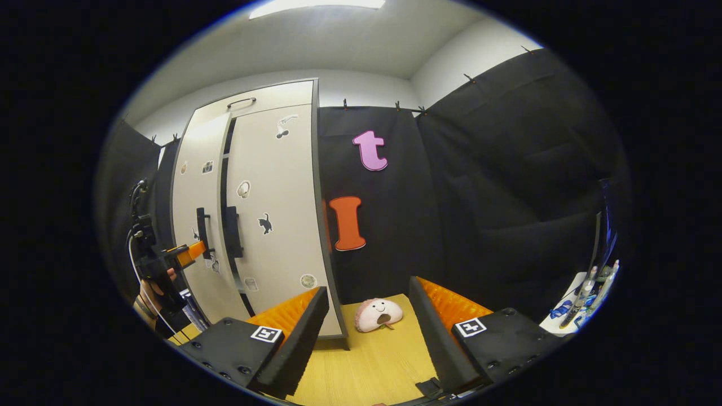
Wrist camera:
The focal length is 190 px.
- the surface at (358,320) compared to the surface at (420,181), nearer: surface at (358,320)
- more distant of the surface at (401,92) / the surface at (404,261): surface at (401,92)
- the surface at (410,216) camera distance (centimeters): 108.5
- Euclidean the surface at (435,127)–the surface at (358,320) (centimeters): 144.0
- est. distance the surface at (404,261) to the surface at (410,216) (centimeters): 31.9
